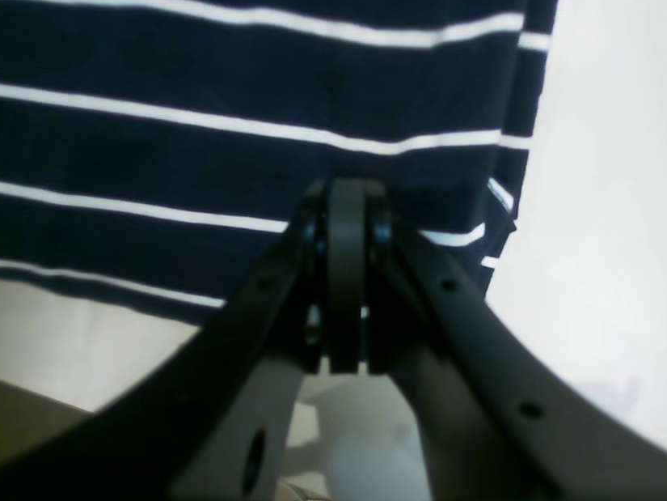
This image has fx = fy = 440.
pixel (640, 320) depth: 14.9cm
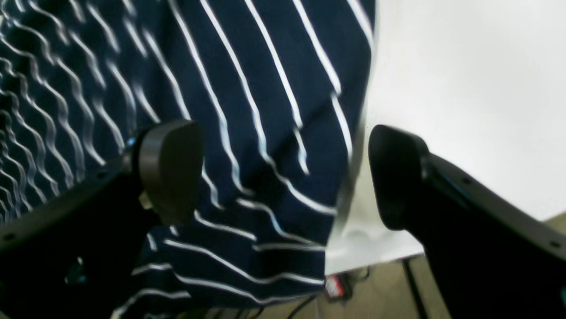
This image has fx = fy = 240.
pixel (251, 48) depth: 16.5cm
